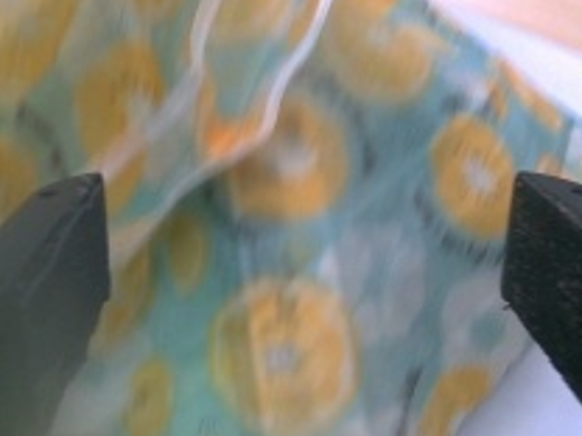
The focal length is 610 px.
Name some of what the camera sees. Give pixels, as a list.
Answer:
- cloth [278,160]

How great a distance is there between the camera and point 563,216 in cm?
8.9

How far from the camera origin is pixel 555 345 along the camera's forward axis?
0.093 meters

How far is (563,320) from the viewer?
91 millimetres

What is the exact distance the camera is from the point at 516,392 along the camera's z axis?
0.844ft

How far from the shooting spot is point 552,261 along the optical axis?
0.304 ft

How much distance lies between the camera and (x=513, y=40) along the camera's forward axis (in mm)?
400
